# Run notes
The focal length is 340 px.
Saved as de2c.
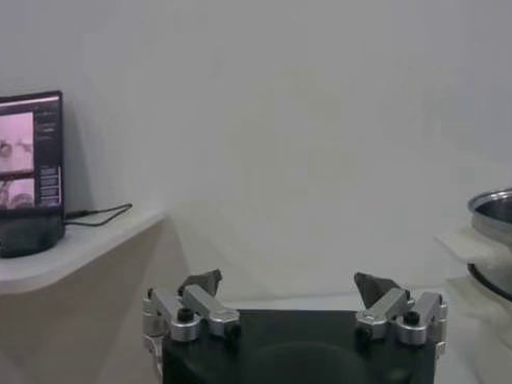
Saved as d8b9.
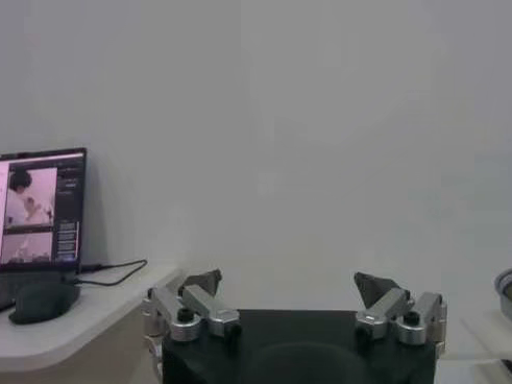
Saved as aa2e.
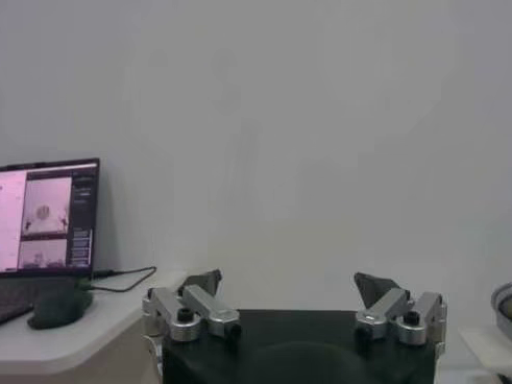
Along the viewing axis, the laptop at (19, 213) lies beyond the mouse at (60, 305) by 26.6 centimetres.
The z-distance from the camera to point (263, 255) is 69.0 centimetres.
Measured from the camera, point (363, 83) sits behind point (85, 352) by 23.2 centimetres.
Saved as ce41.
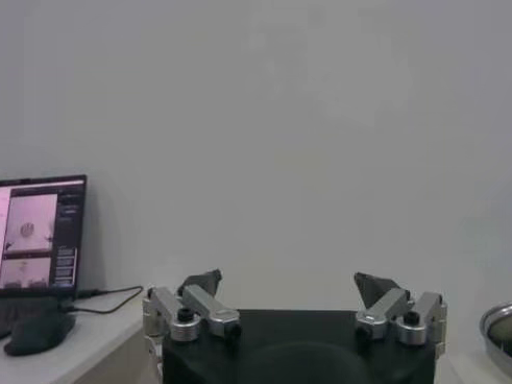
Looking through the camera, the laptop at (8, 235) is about 73.4 centimetres away.
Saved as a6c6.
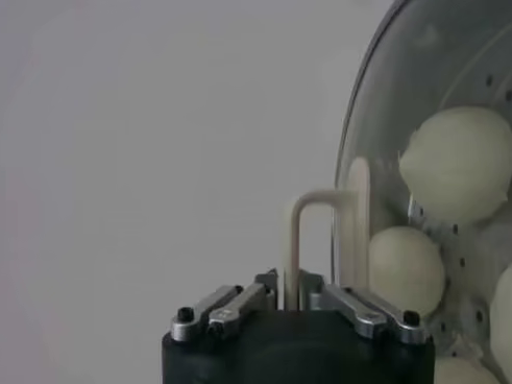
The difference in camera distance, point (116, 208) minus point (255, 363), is 35.5 centimetres.
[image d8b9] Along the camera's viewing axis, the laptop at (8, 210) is 72.0 centimetres out.
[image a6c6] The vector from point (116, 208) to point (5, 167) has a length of 16.3 centimetres.
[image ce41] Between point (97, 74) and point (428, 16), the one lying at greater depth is point (97, 74).
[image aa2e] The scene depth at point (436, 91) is 61.2 centimetres.
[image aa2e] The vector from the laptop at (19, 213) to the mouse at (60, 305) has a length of 37.1 centimetres.
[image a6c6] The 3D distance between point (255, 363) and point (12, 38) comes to 56.3 centimetres.
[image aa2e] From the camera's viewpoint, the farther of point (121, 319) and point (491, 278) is point (491, 278).
